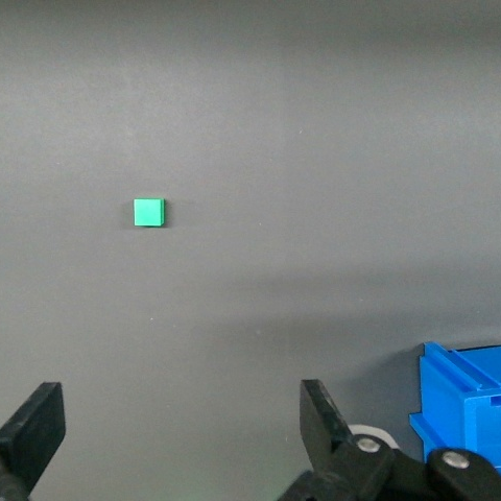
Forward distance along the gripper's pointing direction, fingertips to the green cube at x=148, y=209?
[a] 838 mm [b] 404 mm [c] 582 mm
[b]
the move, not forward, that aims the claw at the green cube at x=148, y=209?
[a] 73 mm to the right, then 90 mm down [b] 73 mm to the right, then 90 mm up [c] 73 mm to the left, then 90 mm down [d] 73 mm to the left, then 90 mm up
[d]
